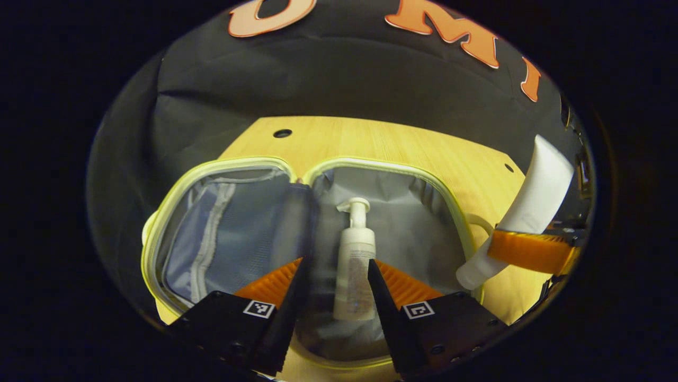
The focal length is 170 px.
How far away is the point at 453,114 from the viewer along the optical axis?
42.0cm

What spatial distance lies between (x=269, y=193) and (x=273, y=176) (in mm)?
36

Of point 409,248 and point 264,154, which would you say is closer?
point 409,248

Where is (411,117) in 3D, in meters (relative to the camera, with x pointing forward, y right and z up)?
(0.471, 0.241, 0.285)

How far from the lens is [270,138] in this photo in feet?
1.361

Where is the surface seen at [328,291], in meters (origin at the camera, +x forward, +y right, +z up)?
(0.166, -0.012, -0.129)

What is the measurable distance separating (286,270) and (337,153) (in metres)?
0.312

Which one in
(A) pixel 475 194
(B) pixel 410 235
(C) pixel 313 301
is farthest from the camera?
(A) pixel 475 194

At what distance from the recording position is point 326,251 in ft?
0.667

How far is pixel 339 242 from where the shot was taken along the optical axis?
0.212 meters

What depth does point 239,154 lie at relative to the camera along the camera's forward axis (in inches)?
14.45

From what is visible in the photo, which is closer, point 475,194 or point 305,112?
point 475,194

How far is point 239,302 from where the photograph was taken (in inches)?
2.46

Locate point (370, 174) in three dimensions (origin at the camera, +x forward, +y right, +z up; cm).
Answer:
(25.3, 4.9, 3.2)

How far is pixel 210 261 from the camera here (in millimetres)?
169

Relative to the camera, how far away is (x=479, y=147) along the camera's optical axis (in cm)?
48.2

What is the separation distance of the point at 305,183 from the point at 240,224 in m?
0.117

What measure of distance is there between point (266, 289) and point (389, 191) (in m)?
0.228

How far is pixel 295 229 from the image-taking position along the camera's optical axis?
0.179 meters

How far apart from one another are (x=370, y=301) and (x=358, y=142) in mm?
385

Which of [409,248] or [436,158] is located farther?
[436,158]

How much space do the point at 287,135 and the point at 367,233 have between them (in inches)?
14.64

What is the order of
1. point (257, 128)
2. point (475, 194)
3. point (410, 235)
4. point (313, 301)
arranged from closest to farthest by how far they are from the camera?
point (313, 301) → point (410, 235) → point (475, 194) → point (257, 128)
